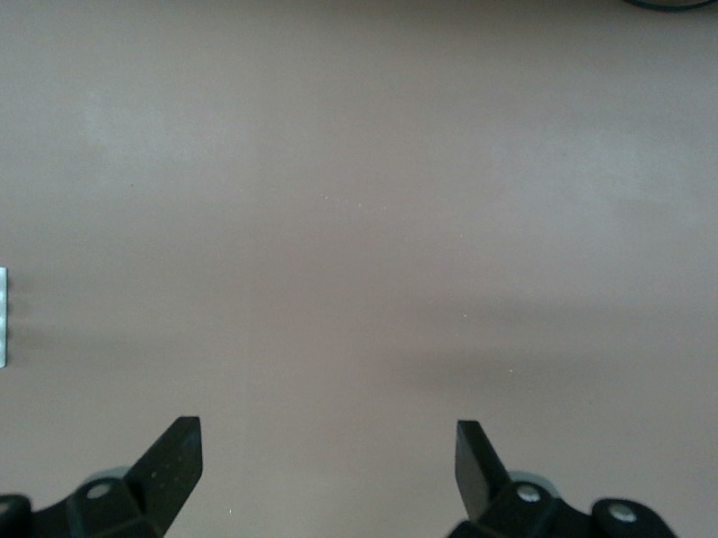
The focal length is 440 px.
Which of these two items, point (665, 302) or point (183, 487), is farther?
point (665, 302)

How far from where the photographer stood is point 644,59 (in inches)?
21.02

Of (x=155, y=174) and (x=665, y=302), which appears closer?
(x=155, y=174)

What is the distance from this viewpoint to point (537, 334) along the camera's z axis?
57.6 centimetres

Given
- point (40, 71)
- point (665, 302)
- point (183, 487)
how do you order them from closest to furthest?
point (183, 487)
point (40, 71)
point (665, 302)

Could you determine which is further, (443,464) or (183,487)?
(443,464)

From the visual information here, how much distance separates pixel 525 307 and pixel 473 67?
309 millimetres

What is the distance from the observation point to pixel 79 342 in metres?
0.545

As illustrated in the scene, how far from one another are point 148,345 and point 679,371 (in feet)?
2.343

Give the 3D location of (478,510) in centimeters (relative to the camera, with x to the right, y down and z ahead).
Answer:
(3.3, 6.7, 12.1)

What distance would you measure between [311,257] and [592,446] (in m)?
0.472

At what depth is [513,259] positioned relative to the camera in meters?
0.560

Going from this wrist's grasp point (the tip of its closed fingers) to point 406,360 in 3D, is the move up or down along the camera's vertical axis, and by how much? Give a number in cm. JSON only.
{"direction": "down", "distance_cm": 5.8}

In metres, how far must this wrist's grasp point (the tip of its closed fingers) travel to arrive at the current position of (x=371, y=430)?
0.447

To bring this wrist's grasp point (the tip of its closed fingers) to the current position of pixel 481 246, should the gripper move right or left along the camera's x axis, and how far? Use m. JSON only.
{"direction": "right", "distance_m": 0.164}

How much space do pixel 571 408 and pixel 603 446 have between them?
3.02 inches

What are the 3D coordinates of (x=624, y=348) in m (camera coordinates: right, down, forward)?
(0.357, 0.105, 0.586)

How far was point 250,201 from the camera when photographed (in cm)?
53.1

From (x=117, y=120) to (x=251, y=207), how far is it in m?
0.186

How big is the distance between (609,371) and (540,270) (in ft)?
0.579

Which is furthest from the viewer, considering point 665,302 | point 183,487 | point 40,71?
point 665,302

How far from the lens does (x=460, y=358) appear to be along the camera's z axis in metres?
0.575

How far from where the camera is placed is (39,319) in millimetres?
538

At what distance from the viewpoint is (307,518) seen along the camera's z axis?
596 millimetres

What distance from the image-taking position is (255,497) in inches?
23.11

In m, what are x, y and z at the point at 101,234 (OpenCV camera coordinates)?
(-0.319, -0.044, 0.527)

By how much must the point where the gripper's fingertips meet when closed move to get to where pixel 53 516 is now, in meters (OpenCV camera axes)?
(-0.063, -0.001, -0.061)
